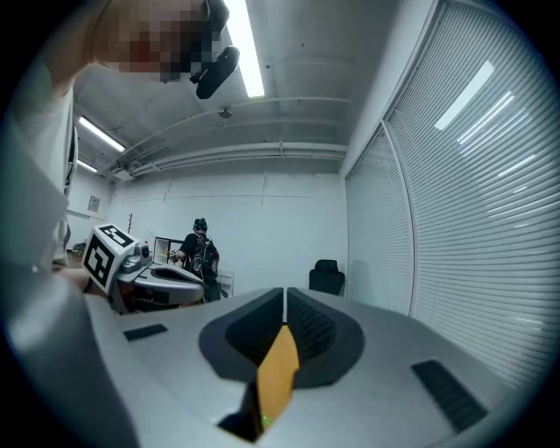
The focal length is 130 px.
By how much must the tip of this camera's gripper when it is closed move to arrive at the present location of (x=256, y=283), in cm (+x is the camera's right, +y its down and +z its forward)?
(-41.8, 91.9, 189.3)

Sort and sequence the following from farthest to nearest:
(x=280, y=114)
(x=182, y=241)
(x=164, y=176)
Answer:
(x=164, y=176) → (x=280, y=114) → (x=182, y=241)

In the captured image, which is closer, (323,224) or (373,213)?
(373,213)

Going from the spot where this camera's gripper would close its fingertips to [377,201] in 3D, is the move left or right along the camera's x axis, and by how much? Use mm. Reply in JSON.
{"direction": "right", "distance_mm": 887}

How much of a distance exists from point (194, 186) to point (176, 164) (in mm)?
609

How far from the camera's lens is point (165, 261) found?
4.890ft

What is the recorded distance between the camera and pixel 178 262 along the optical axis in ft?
4.22

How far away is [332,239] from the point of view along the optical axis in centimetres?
200.7

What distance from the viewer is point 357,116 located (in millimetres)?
1278

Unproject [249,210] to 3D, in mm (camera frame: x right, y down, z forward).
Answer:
(-576, -215, 2229)

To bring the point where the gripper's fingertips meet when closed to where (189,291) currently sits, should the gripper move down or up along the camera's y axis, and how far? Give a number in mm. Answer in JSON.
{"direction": "down", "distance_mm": 43}

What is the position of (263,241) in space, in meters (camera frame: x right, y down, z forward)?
(-0.314, 0.296, 2.112)

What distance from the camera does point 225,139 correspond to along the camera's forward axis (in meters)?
2.36

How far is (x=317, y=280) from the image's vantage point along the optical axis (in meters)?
1.79

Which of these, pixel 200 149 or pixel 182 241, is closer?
pixel 182 241

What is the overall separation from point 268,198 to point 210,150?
4.258ft

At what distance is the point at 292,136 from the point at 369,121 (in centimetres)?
153.3

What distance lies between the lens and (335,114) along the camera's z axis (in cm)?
187.2

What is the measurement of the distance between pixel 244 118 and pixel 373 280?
308.9 cm

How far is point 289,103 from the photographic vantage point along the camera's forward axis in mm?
1822

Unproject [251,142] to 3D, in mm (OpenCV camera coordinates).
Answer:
(-613, -1565, 2290)

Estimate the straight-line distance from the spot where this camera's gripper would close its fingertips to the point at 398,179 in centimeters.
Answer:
114.6

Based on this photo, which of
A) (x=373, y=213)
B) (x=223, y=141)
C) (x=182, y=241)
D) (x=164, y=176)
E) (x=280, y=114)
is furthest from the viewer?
(x=164, y=176)

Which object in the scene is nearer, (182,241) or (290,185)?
(182,241)

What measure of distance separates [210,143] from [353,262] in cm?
343.4

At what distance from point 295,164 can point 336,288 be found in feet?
7.13

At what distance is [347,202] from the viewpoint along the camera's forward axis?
1.83m
